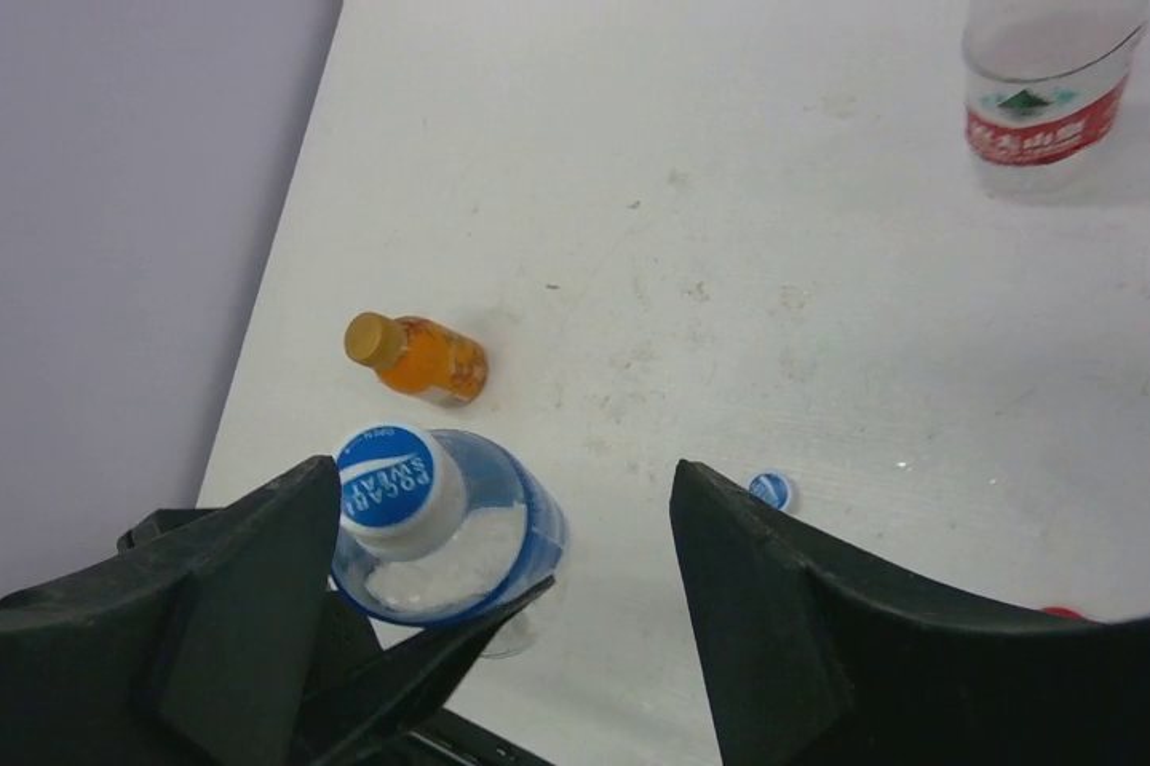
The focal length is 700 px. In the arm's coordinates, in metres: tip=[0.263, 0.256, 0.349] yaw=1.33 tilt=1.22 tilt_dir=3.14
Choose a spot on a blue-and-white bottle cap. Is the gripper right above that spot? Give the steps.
Blue-and-white bottle cap: pixel (401, 501)
Where the gripper would land: (808, 542)
Error right in the picture ≈ -0.027 m
Error up in the picture ≈ -0.007 m (as if seen from straight overhead; perspective puts the point's pixel above the landing spot)
Picture right, in the arm's axes = (cos(yaw), sin(yaw)) = (cos(1.33), sin(1.33)) = (0.238, 0.971)
Picture up, in the arm's axes = (-sin(yaw), cos(yaw)) = (-0.971, 0.238)
Move = error right × picture right + error up × picture up = -0.027 × (0.238, 0.971) + (-0.007) × (-0.971, 0.238) = (0.000, -0.028) m
Target = tip + move = (0.263, 0.256) + (0.000, -0.028) = (0.263, 0.228) m
Distance to move = √(0.000² + (-0.028)²) = 0.028 m
Lined up (within 0.02 m)? 0.028 ≥ 0.02, so no
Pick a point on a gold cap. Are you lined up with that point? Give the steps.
Gold cap: pixel (374, 335)
Where the gripper would land: (808, 542)
Error right in the picture ≈ -0.262 m
Error up in the picture ≈ 0.149 m
Picture right, in the arm's axes = (cos(yaw), sin(yaw)) = (cos(1.33), sin(1.33)) = (0.238, 0.971)
Picture up, in the arm's axes = (-sin(yaw), cos(yaw)) = (-0.971, 0.238)
Move = error right × picture right + error up × picture up = -0.262 × (0.238, 0.971) + 0.149 × (-0.971, 0.238) = (-0.207, -0.219) m
Target = tip + move = (0.263, 0.256) + (-0.207, -0.219) = (0.056, 0.037) m
Distance to move = √((-0.207)² + (-0.219)²) = 0.301 m
Lined up (within 0.02 m)? 0.301 ≥ 0.02, so no
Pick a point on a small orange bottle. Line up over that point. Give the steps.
Small orange bottle: pixel (430, 363)
Where the gripper would land: (808, 542)
Error right in the picture ≈ -0.249 m
Error up in the picture ≈ 0.140 m
Picture right, in the arm's axes = (cos(yaw), sin(yaw)) = (cos(1.33), sin(1.33)) = (0.238, 0.971)
Picture up, in the arm's axes = (-sin(yaw), cos(yaw)) = (-0.971, 0.238)
Move = error right × picture right + error up × picture up = -0.249 × (0.238, 0.971) + 0.140 × (-0.971, 0.238) = (-0.195, -0.208) m
Target = tip + move = (0.263, 0.256) + (-0.195, -0.208) = (0.068, 0.048) m
Distance to move = √((-0.195)² + (-0.208)²) = 0.285 m
Lined up before the move (within 0.02 m)? 0.285 ≥ 0.02, so no
